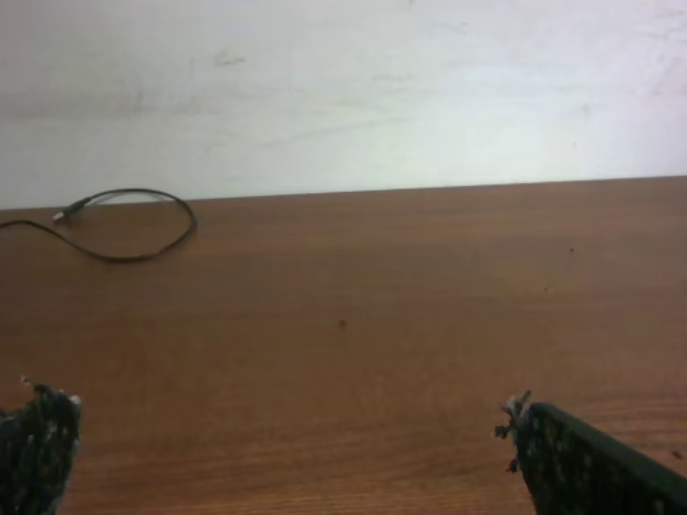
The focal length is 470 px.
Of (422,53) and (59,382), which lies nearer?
(59,382)

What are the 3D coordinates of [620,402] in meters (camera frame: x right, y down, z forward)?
(0.187, 0.098, 0.327)

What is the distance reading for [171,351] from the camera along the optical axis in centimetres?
35.9

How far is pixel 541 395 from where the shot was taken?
330mm

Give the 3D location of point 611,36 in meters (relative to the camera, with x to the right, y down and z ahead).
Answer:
(0.320, -0.265, 0.578)

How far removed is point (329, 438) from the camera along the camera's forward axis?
0.294 meters

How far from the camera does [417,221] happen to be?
1.844ft

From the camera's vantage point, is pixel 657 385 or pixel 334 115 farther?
pixel 334 115

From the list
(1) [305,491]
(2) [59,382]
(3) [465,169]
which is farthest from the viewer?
(3) [465,169]

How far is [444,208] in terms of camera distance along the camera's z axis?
595mm

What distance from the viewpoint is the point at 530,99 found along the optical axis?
607 mm

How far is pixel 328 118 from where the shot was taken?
58.6 centimetres

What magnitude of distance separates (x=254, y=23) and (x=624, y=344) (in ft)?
1.585

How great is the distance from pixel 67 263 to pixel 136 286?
0.100 metres

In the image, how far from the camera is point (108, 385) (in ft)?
1.067

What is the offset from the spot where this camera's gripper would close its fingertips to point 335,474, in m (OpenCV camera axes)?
(0.003, 0.094, 0.178)

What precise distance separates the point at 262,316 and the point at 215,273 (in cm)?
8.9

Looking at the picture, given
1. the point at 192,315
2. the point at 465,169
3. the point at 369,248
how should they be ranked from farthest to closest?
the point at 465,169 > the point at 369,248 > the point at 192,315

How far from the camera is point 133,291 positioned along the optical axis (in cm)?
42.8

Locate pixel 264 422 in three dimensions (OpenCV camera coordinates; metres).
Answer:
(-0.053, 0.109, 0.302)

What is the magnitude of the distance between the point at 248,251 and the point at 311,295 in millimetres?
109

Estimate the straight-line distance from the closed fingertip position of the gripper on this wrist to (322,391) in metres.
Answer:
0.240

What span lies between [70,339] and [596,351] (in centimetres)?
41.8

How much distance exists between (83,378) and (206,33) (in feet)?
1.294

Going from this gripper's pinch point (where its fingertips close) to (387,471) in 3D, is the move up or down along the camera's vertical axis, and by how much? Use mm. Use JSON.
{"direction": "down", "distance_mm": 92}

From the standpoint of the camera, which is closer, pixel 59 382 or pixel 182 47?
pixel 59 382

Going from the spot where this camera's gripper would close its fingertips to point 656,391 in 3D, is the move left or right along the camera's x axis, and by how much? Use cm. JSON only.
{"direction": "right", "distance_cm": 22.4}
